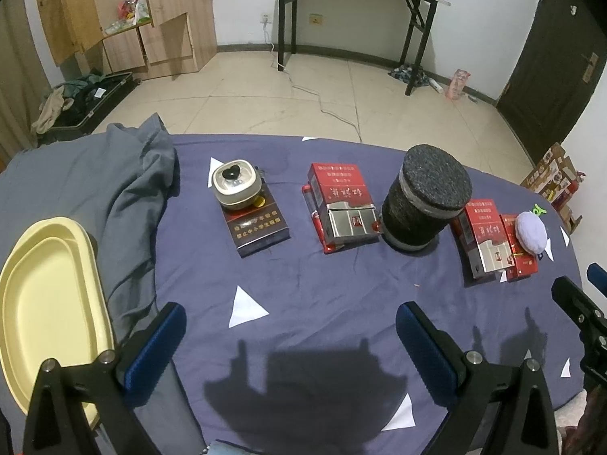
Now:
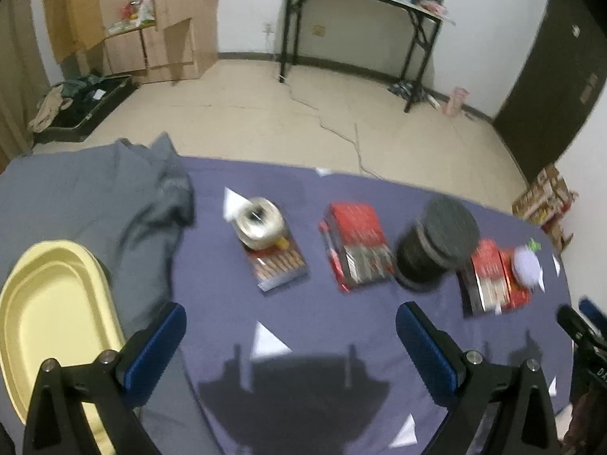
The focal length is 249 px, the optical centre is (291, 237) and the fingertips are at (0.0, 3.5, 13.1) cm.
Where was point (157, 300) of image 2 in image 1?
[138, 266]
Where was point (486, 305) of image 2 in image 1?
[488, 270]
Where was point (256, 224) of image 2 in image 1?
[231, 182]
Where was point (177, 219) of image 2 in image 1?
[162, 188]
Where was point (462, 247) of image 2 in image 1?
[452, 196]
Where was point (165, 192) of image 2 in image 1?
[149, 161]
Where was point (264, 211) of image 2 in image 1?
[240, 170]
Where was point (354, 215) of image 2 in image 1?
[336, 172]
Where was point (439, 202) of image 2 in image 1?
[420, 148]
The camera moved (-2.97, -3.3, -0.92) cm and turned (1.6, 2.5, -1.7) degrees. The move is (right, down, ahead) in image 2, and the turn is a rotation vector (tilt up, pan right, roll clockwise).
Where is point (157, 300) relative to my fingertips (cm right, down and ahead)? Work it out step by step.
Match in image 1: (138, 266)
Lens distortion: too large to triangulate
Estimated depth ~ 21.4 cm
Right of the camera ~ -13.2 cm
Down from the camera ~ 6.2 cm
From the fingertips = (right, down, depth) - fingertips = (-13.2, 6.2, 21.4) - (0.0, 3.5, 13.1) = (-13.2, 2.7, 8.3) cm
Would the fingertips close on that exact spot? no
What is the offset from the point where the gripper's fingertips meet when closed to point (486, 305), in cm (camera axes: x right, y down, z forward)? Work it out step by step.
Match in image 1: (488, 270)
Lens distortion: too large to triangulate
Estimated depth ~ 20.4 cm
Right of the camera ~ 21.5 cm
Down from the camera ~ 7.5 cm
From the fingertips = (right, down, depth) - fingertips = (21.5, 7.5, 20.4) - (0.0, 3.5, 13.1) = (21.5, 4.0, 7.3) cm
Would the fingertips close on that exact spot? no
